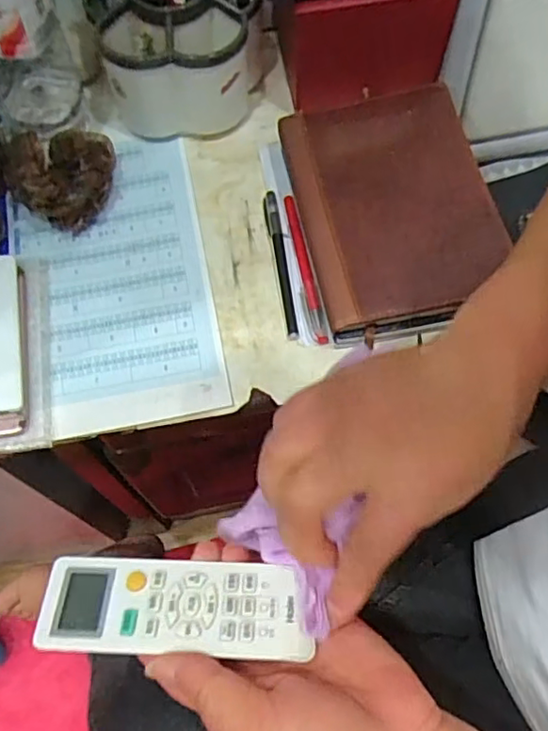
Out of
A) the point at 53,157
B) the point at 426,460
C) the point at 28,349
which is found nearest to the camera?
the point at 426,460

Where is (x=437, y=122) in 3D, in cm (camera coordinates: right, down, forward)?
(13.6, -20.0, 53.0)

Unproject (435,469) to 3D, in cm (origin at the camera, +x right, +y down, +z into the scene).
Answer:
(6.9, 4.6, 25.8)

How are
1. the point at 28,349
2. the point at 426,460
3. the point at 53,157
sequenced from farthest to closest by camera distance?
the point at 53,157 → the point at 28,349 → the point at 426,460

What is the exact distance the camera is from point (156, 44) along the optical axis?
0.511m

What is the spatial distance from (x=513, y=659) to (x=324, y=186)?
0.371 metres

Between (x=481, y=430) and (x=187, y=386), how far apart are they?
0.831ft

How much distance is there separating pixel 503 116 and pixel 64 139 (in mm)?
416

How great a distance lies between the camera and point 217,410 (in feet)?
1.515

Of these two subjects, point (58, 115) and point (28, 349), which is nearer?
point (28, 349)

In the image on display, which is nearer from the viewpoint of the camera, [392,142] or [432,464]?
[432,464]

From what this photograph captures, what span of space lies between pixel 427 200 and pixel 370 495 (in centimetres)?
31.8

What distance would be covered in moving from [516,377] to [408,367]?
50 millimetres

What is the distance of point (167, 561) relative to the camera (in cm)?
29.4

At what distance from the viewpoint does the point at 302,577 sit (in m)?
0.281

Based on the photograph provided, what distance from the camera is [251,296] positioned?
50.2cm

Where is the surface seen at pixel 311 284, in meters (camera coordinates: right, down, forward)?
(0.029, -0.062, 0.495)

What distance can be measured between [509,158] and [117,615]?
0.604m

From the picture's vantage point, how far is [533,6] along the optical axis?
533mm

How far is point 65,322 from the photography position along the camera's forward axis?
494 mm

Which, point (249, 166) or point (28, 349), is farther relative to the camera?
point (249, 166)

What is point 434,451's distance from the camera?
258mm

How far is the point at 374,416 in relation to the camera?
26.1 centimetres
